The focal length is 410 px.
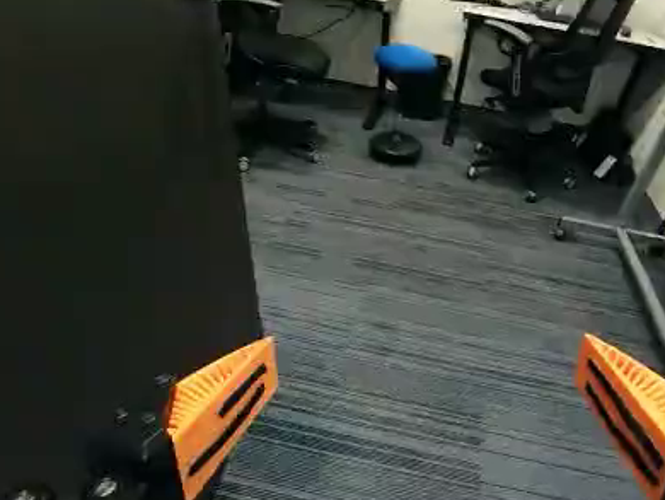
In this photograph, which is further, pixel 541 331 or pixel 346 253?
pixel 346 253

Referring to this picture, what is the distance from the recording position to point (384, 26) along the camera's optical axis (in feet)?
8.697

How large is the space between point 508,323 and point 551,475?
1.787ft

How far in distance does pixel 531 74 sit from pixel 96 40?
1912 mm

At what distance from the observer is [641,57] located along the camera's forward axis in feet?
7.374

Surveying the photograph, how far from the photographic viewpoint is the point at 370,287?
5.141 ft

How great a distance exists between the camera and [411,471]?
3.356 feet

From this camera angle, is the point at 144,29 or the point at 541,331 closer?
the point at 144,29

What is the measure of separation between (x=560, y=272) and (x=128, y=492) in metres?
1.844

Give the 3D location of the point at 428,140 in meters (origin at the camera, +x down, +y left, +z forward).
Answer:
(-0.742, -0.650, 2.661)

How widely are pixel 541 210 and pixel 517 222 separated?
22.1cm

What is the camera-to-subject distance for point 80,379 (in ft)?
1.630

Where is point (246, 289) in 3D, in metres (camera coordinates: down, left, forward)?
(0.096, 0.204, 1.062)

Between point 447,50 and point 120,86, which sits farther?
point 447,50

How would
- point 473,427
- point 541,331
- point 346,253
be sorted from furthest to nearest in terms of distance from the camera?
point 346,253
point 541,331
point 473,427

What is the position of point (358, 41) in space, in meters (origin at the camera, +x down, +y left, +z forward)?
(-1.538, -0.206, 3.015)

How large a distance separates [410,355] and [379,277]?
1.290ft

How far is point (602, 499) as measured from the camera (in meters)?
0.927

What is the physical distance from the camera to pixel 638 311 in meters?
1.434

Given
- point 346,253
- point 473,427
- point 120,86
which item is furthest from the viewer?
point 346,253

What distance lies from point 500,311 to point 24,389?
1.384 m

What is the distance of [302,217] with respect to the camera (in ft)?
6.345

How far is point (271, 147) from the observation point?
8.113 feet
